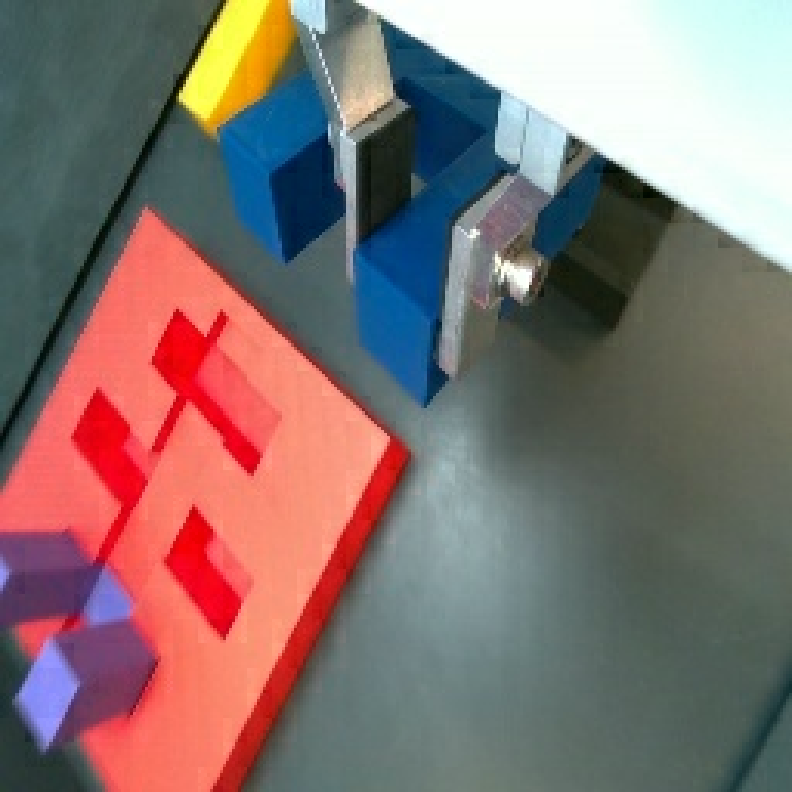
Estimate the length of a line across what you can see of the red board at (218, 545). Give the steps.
True size ~ 24.1 cm
Opposite edges: (27, 446), (332, 604)
Size in the image = sqrt((332 - 27)**2 + (604 - 446)**2) = 343 px
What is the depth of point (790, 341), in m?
0.269
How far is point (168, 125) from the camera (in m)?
0.431
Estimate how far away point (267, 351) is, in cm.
30.4
